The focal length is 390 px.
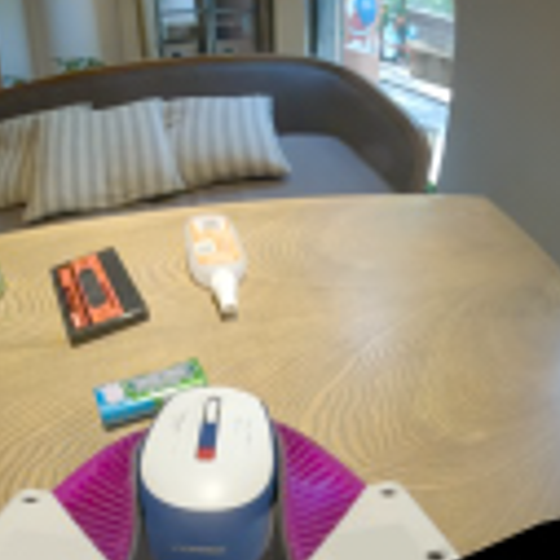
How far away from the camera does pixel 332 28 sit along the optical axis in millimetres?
1842

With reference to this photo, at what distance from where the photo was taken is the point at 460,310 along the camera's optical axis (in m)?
0.39

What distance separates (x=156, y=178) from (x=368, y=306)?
2.668ft

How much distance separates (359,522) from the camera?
86mm

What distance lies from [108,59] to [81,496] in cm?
283.5

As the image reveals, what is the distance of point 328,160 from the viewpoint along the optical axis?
1.18 meters

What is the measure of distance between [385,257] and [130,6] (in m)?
2.63

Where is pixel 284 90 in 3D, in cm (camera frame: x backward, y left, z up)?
(-128.4, -4.3, 68.3)

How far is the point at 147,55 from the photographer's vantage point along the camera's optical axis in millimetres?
2049

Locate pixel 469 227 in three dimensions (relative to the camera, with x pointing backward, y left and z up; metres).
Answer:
(-0.534, -0.294, 0.079)

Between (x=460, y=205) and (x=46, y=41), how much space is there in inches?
106.37

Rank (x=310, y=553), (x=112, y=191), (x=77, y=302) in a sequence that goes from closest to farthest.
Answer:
1. (x=310, y=553)
2. (x=77, y=302)
3. (x=112, y=191)

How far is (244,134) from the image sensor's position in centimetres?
110.3

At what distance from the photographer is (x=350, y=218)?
515 millimetres

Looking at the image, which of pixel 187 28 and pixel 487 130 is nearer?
pixel 487 130

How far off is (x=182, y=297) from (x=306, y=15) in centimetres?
215.4

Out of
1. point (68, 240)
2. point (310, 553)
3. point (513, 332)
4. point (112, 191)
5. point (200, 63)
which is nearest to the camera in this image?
point (310, 553)

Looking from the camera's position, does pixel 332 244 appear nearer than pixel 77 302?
No

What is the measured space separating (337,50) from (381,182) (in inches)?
50.61

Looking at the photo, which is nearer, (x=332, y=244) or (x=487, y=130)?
(x=332, y=244)

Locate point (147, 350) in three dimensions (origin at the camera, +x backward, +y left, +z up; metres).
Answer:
(-0.312, 0.111, -0.061)

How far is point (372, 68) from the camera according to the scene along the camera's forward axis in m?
1.74

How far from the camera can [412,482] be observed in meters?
0.24
